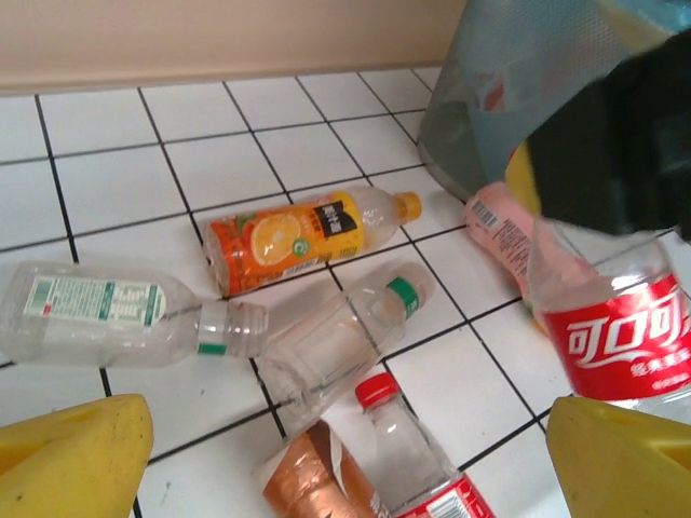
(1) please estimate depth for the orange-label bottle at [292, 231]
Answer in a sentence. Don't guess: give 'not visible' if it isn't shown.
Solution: The camera is separated from the orange-label bottle at [292, 231] by 34 cm.
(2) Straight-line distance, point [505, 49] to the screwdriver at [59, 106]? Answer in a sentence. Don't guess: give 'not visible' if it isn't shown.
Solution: not visible
